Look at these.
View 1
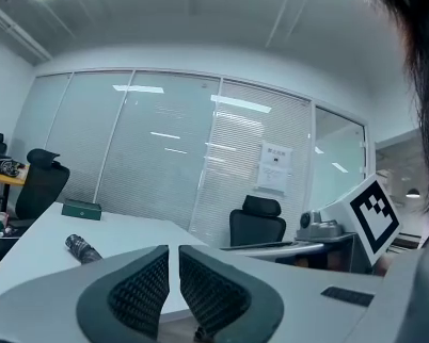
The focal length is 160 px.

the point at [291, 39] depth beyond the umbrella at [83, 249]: 1.47 m.
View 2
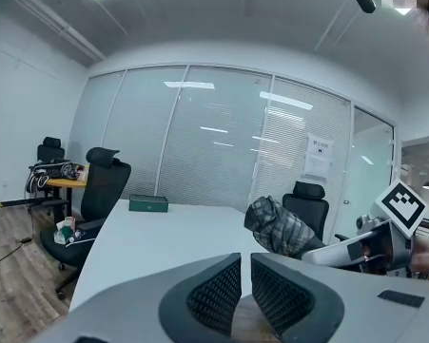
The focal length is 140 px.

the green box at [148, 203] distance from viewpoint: 0.86 m.
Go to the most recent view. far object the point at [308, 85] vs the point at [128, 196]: The point at [128, 196].
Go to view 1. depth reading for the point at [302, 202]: 1.61 m.
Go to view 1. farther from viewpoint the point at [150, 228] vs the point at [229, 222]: The point at [229, 222].
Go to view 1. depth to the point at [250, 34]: 1.80 m.
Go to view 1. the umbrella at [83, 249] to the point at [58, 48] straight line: 3.47 m.
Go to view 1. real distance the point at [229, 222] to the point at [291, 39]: 2.49 m.
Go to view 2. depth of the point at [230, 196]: 1.49 m.
